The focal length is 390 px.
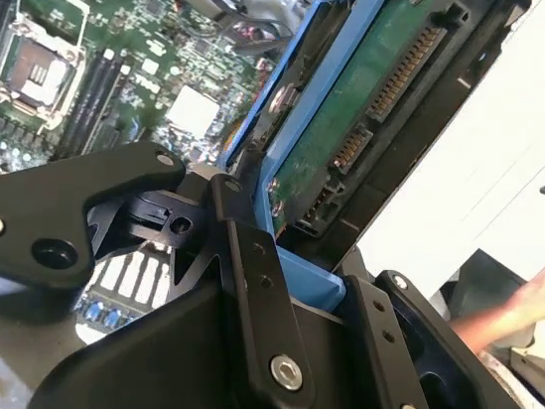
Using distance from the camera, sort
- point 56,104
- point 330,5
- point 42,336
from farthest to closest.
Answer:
point 56,104 → point 330,5 → point 42,336

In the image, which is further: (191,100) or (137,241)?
(191,100)

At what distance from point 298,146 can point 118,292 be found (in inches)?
14.53

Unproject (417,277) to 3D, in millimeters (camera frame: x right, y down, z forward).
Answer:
(233, 117, 639)

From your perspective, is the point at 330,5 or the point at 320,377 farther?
the point at 330,5

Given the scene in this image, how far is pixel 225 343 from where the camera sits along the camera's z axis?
0.073 m

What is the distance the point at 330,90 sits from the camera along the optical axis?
0.131m

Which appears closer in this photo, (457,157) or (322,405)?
(322,405)

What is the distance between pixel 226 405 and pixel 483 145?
1.870ft

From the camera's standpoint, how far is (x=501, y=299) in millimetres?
970

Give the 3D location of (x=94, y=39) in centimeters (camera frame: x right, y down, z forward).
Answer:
(-18.6, -17.3, 40.1)

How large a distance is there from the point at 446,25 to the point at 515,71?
19.08 inches

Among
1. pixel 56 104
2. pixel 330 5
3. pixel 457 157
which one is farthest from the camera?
pixel 457 157

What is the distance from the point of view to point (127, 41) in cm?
40.6

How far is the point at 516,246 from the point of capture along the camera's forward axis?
766mm

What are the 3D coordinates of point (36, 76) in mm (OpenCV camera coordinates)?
(-255, -138, 411)

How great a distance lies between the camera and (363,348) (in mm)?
86

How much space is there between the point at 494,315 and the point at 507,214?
422 mm

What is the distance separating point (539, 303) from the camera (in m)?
0.869

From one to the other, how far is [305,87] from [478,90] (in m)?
0.441

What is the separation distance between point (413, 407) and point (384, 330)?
0.020 metres

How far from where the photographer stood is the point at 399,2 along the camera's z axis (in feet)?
0.381

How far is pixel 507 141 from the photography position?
54.0 cm
